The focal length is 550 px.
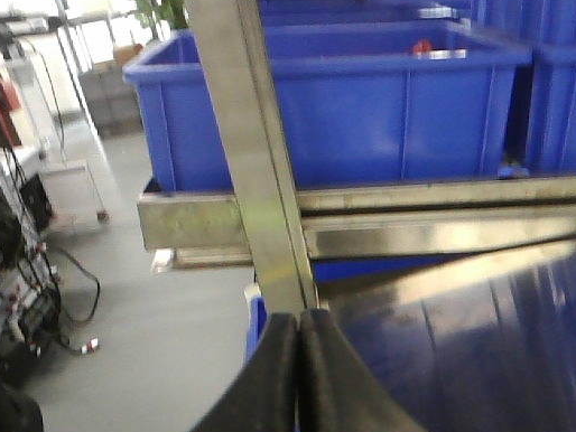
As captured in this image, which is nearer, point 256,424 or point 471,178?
point 256,424

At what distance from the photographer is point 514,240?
649 mm

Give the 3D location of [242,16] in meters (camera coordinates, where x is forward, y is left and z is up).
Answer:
(0.540, 0.044, 0.195)

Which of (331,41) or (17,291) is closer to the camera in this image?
(331,41)

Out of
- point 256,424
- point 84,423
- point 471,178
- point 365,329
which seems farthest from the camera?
point 84,423

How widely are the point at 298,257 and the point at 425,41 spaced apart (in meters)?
0.50

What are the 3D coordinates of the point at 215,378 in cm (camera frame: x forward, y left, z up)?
(169.0, 21.7, -49.4)

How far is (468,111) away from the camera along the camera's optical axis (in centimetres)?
67.1

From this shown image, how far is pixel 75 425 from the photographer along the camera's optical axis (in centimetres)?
162.8

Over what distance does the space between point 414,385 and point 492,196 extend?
285mm

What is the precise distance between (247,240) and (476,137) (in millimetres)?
313

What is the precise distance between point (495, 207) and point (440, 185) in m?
0.08

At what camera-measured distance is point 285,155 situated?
0.60 m

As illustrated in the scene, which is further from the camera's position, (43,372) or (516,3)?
(43,372)

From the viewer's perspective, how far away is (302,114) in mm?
660

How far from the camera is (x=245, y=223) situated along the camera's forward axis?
627 mm

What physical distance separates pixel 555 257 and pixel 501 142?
0.529 feet

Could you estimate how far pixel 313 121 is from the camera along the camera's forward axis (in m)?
0.67

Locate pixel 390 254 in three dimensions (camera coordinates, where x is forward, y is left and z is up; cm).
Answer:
(65.2, -12.2, -4.6)

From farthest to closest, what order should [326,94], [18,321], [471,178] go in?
[18,321]
[471,178]
[326,94]

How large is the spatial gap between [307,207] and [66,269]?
2.11m

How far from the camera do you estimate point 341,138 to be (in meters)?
0.68

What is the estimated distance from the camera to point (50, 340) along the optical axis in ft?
6.46
